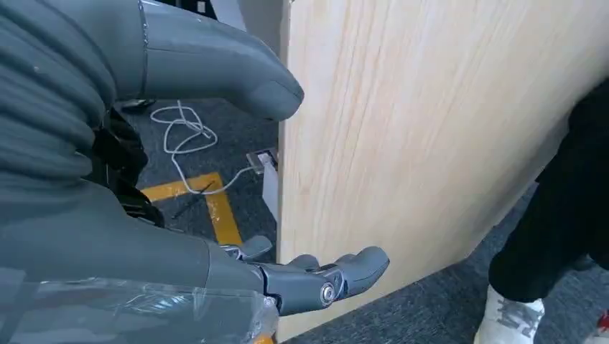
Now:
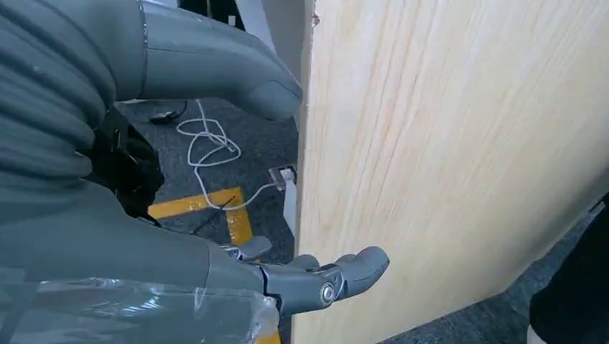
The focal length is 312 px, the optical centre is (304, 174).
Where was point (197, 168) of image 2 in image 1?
[174, 155]
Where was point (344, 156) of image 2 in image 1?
[320, 121]
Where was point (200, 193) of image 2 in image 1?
[178, 179]
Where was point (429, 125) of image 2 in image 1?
[393, 93]
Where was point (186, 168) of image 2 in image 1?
[163, 155]
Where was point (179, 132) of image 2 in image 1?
[153, 121]
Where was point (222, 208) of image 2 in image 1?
[201, 192]
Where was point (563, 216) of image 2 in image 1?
[514, 182]
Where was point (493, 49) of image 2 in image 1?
[443, 25]
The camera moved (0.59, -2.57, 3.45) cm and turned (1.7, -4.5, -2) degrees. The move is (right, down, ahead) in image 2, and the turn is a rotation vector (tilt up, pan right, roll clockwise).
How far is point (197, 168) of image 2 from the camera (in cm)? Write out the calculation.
In image 1: (174, 155)
Lens distortion: small
Without the rotation = (174, 155) rotated by (-1.7, 4.5, 2) degrees = (203, 161)
Shift in y = 161 - 168 = -7 px, too small to triangulate
Depth: about 102.7 cm
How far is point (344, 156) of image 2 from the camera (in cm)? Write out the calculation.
In image 1: (320, 121)
Lens distortion: small
Without the rotation = (320, 121) rotated by (-1.7, 4.5, 2) degrees = (346, 131)
Shift in y = 131 - 156 = -25 px
Pixels from centre = 131 - 174 = -43 px
Depth = (focal length * move down - pixels from centre * move ahead) / shift = (312 * (-2.57) - (-43) * 3.45) / (-25) = (-801.84 - (-148.35)) / (-25) = -653.49 / (-25) = 26.1 cm
